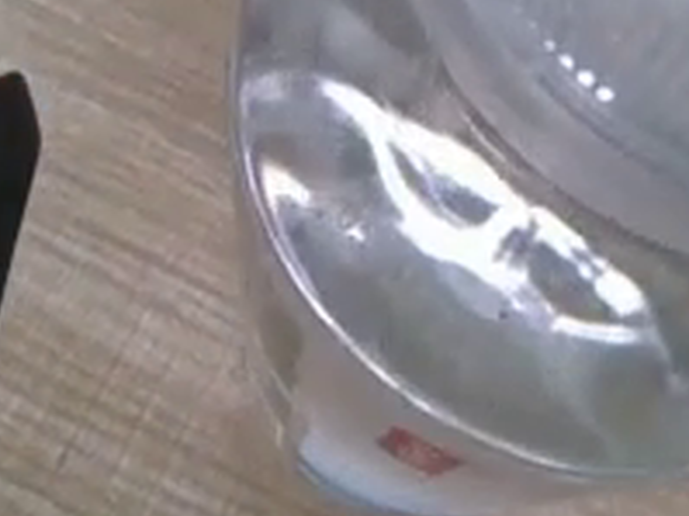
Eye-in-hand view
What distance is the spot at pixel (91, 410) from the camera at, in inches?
approximately 8.9 in
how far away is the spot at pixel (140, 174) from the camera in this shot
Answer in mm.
approximately 237 mm
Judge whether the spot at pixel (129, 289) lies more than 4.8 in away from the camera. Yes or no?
yes
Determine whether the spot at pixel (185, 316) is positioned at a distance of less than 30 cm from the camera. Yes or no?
yes
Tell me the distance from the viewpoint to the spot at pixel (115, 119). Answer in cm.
approximately 23.9 cm
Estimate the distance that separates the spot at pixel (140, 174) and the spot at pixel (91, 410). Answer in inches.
approximately 1.9 in
